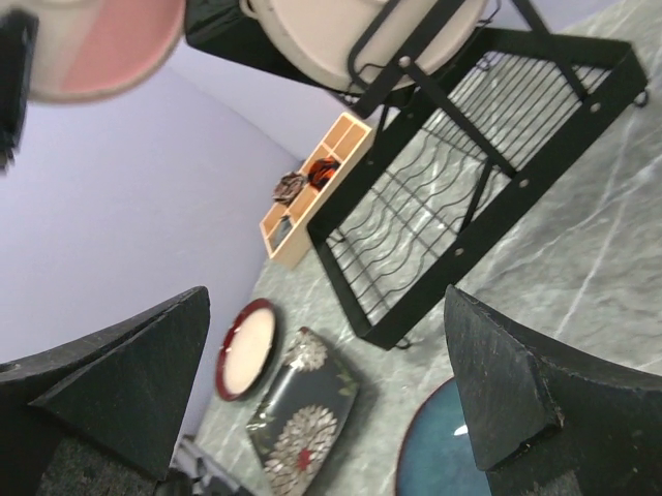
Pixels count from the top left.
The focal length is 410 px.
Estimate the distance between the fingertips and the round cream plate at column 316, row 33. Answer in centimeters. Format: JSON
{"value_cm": 23}

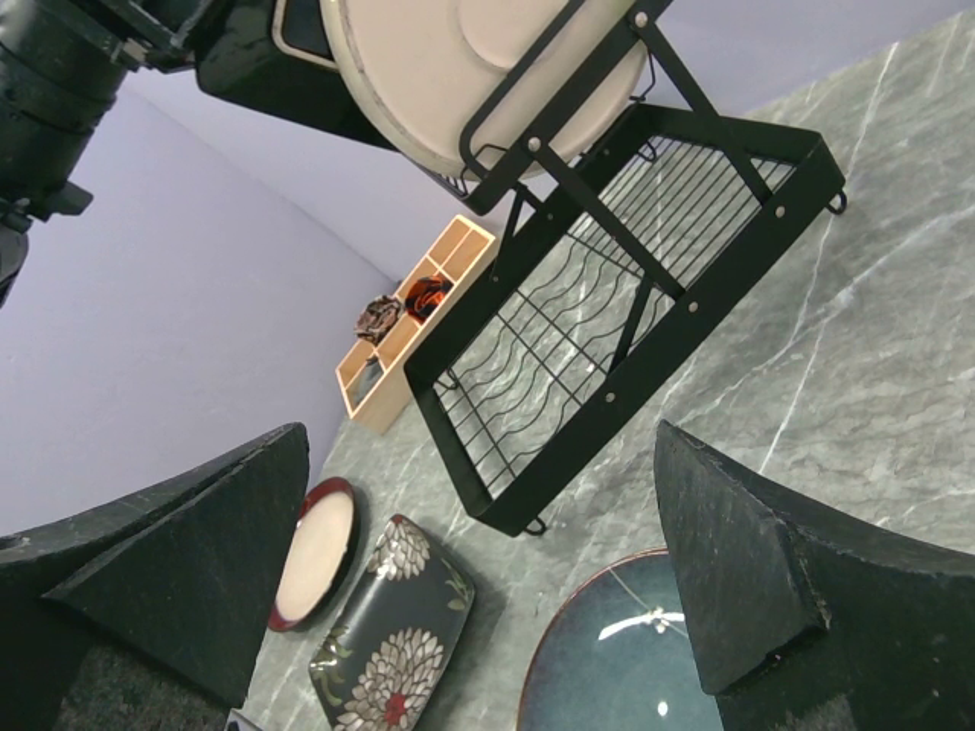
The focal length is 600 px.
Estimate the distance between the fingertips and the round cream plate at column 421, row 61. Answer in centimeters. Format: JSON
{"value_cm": 26}

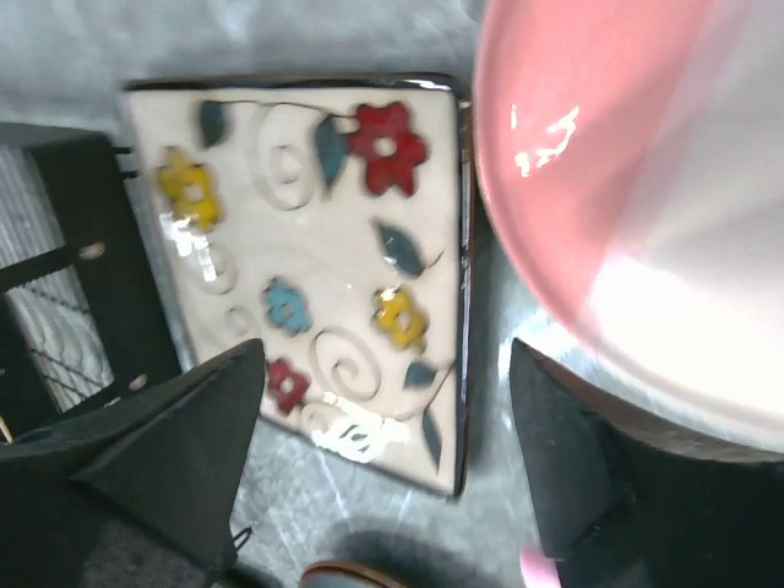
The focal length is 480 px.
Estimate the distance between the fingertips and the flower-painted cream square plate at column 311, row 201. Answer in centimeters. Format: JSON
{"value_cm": 11}

